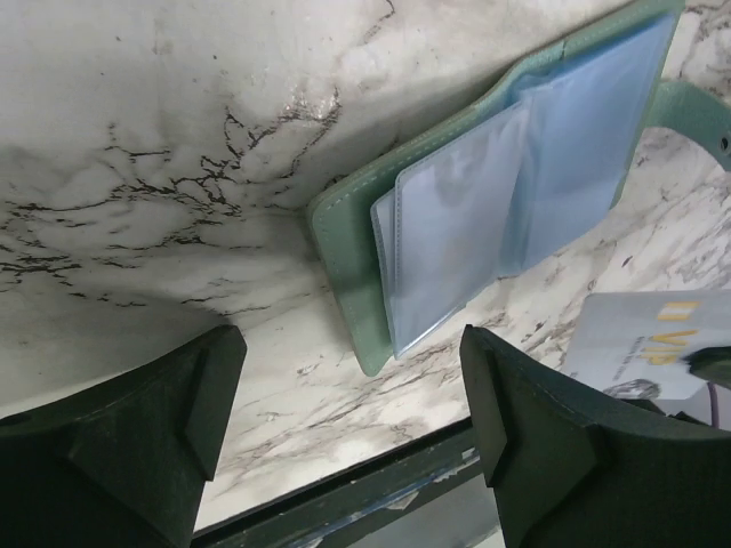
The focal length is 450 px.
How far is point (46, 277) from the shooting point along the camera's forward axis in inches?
4.20

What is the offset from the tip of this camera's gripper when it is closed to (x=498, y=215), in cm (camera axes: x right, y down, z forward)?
(5.5, -4.3, 1.7)

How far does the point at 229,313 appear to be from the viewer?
0.146 m

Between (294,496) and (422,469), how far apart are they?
0.439ft

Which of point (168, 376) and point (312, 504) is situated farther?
point (312, 504)

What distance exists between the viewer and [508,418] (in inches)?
4.02

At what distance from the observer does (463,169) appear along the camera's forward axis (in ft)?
0.436

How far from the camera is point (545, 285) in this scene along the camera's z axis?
0.263 metres

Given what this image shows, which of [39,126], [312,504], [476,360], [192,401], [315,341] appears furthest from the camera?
[312,504]

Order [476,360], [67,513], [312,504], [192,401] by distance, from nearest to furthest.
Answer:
1. [67,513]
2. [192,401]
3. [476,360]
4. [312,504]

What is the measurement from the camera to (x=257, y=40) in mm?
98

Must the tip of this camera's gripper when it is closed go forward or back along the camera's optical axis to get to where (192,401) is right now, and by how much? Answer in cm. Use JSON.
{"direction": "back", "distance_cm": 4.0}

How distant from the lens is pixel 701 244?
15.04 inches

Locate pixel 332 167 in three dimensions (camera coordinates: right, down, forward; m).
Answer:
(-0.011, -0.032, 0.130)

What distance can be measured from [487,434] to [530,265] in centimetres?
10.9

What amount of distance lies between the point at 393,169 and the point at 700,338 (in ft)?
0.395

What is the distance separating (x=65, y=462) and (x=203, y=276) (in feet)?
0.237

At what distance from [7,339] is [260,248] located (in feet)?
0.223

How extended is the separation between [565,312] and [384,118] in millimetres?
235

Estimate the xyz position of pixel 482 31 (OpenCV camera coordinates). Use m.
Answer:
(0.032, -0.071, 0.126)

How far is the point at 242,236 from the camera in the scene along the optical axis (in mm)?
129

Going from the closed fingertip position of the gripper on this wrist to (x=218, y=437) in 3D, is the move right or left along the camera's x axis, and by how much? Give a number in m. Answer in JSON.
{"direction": "left", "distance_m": 0.037}

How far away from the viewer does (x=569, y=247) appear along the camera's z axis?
0.247 m

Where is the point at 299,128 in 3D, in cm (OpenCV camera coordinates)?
(-1.8, -3.9, 11.6)

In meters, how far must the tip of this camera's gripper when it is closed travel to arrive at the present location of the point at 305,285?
0.024

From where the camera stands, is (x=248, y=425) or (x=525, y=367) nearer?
(x=525, y=367)

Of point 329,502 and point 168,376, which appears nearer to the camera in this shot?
point 168,376
